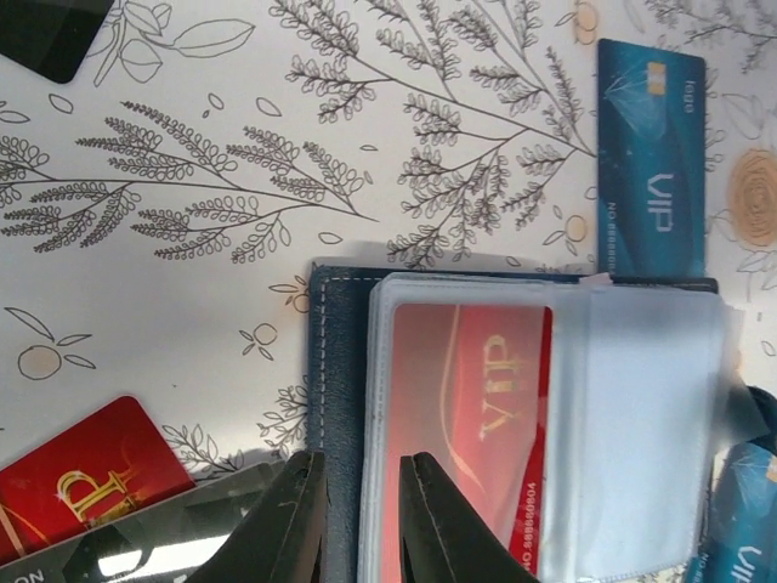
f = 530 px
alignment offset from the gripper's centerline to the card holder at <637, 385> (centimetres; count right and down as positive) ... 8.9, 2.8
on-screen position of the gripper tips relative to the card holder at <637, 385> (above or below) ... below
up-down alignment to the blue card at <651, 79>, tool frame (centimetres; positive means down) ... -6.1
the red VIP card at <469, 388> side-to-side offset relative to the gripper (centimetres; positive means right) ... 2.9
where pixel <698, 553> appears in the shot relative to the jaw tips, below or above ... below
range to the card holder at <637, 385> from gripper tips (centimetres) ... 11.6
